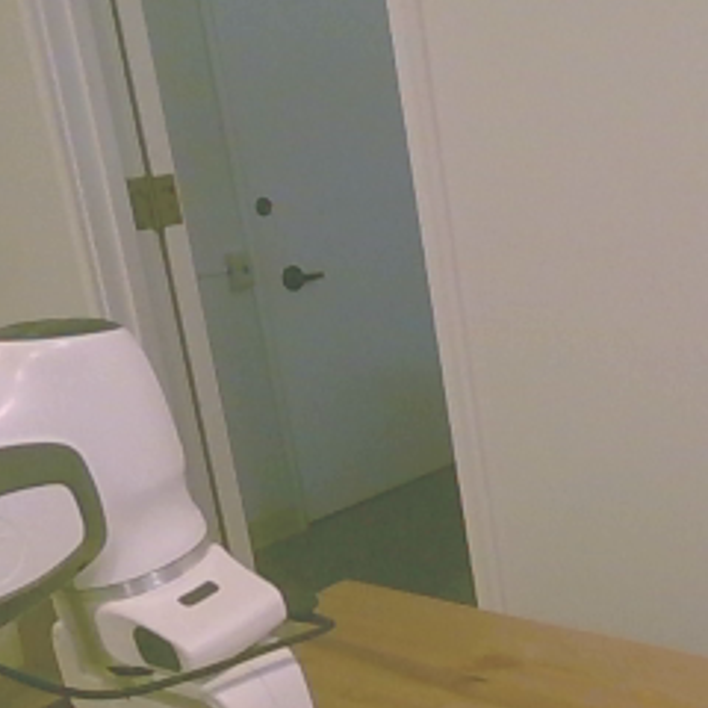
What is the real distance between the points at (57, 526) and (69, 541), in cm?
0.9
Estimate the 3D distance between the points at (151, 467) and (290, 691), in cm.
13.5
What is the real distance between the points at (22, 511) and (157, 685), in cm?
15.5
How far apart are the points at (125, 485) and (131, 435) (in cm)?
2.5
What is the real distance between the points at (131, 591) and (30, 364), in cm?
12.5
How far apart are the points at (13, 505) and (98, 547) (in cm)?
5.0
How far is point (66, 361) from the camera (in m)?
0.56
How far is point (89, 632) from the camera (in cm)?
60.4
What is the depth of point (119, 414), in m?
0.57
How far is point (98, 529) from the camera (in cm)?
55.7
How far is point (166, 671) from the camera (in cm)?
59.9
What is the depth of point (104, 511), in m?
0.56
